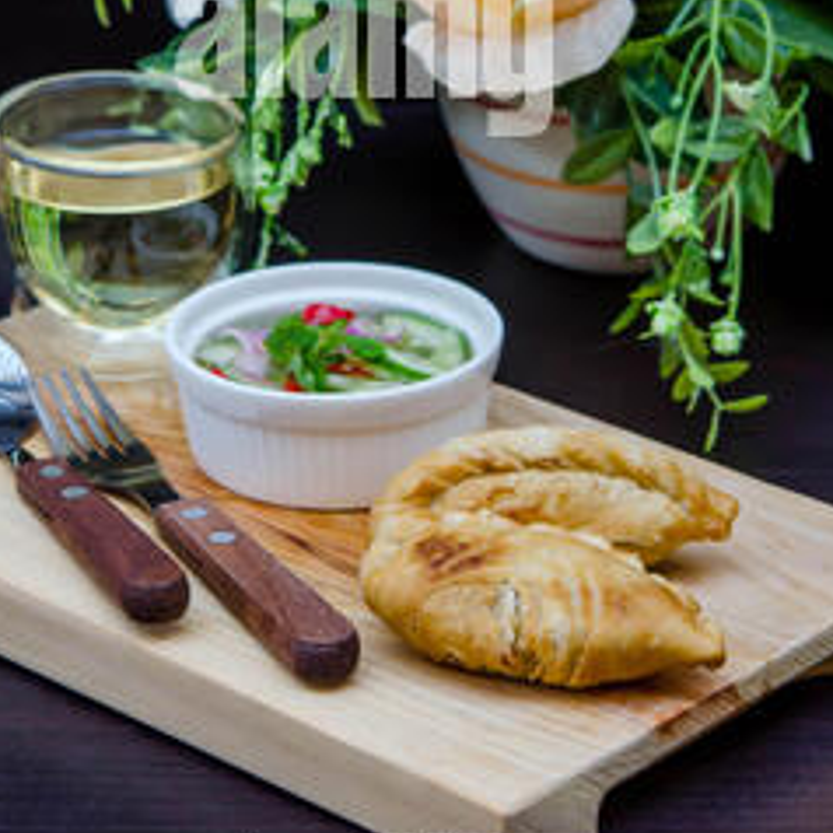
the depth at the green foliage sprig at x=694, y=166?
Answer:
998 millimetres
the depth at the glass cup at x=110, y=201?
Answer:
957 millimetres
the depth at the spoon at x=1, y=421?
Answer:
914 millimetres
the depth at the white ceramic ramekin at x=327, y=421?
Answer:
866 millimetres
